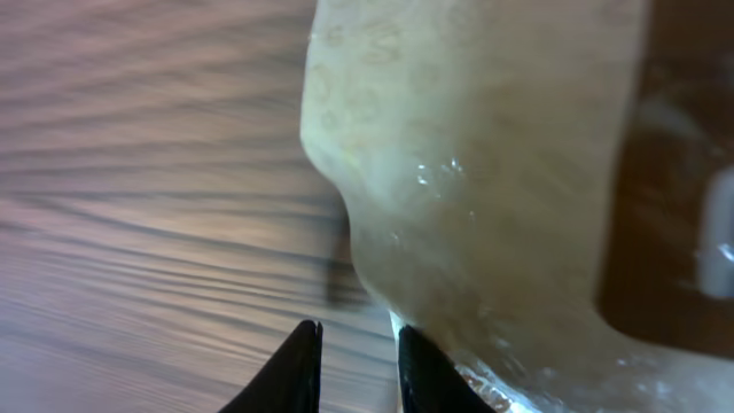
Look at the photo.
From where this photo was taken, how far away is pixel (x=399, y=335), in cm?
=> The depth is 9.6 cm.
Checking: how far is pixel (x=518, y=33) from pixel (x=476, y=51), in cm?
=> They're about 0.7 cm apart.
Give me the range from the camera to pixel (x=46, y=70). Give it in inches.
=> Maybe 3.9 in.
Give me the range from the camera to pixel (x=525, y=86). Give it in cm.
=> About 6.6 cm.
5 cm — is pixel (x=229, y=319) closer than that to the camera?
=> No
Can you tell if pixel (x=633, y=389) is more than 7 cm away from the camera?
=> Yes
